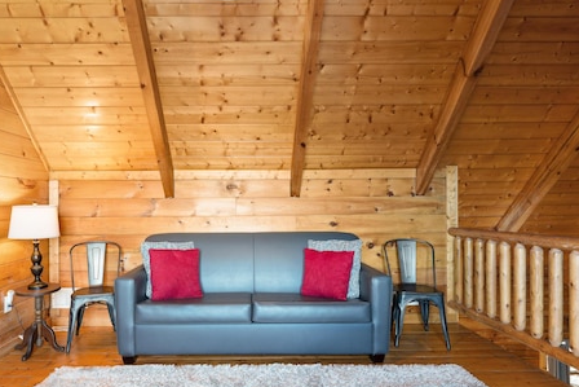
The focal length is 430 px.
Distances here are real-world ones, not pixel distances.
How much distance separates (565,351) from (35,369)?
10.9 ft

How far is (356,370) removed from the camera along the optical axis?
2705mm

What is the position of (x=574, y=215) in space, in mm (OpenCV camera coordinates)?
(2773, 222, 4470)

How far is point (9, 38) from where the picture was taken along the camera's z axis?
2784mm

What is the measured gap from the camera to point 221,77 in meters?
3.15

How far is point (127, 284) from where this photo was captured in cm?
278

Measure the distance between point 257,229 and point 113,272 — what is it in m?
1.41

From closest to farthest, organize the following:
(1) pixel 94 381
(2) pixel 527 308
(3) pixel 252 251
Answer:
(1) pixel 94 381 → (3) pixel 252 251 → (2) pixel 527 308

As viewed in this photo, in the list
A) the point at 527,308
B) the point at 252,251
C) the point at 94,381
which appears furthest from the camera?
the point at 527,308

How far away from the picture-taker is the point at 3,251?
2.99 metres

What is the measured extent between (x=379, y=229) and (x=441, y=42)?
1.71 metres

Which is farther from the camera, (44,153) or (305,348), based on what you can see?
(44,153)

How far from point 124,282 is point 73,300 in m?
0.57

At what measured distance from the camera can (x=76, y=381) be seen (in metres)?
2.44

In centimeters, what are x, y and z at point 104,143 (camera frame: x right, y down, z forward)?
(-161, -43, 357)

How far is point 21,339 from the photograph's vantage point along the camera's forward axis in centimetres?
317

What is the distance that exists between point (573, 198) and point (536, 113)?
1.20 metres

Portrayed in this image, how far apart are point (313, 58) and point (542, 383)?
8.09ft

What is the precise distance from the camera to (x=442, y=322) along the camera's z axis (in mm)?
3329

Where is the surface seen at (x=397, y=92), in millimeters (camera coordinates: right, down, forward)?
(806, -763, 3360)

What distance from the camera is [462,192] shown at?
165 inches

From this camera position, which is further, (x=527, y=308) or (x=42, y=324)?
(x=527, y=308)

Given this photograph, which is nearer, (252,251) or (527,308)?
(252,251)
